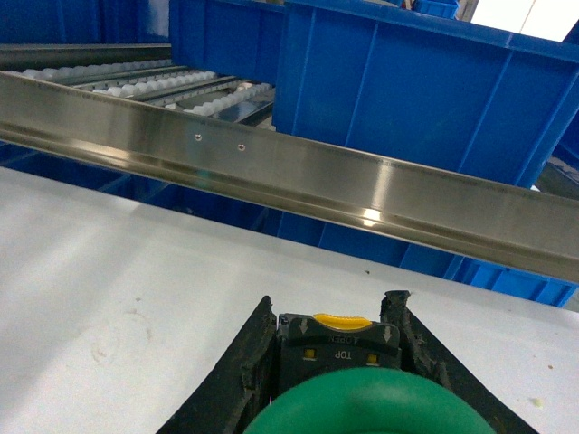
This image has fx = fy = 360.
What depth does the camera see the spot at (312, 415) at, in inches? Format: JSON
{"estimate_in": 2.4}

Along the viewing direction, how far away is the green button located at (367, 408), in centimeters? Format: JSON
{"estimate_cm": 6.2}

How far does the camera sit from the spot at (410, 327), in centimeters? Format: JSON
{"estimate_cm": 8.1}

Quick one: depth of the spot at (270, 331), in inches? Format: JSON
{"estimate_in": 3.2}

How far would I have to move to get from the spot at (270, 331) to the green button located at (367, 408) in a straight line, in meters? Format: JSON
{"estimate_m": 0.028}

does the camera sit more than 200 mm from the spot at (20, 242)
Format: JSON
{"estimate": true}

